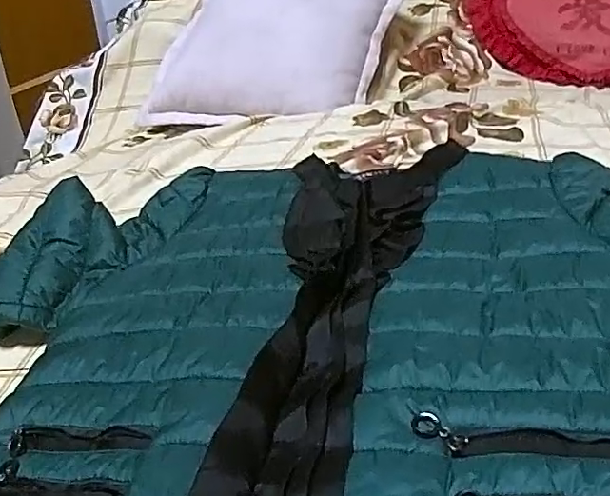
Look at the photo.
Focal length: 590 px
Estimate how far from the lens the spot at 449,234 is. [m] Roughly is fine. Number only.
0.43

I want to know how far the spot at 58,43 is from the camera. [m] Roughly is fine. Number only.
1.42

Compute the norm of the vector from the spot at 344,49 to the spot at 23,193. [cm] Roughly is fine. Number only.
56

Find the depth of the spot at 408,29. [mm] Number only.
1141

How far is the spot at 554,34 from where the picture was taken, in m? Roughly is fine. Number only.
1.06

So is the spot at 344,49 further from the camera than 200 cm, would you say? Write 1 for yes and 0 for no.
0

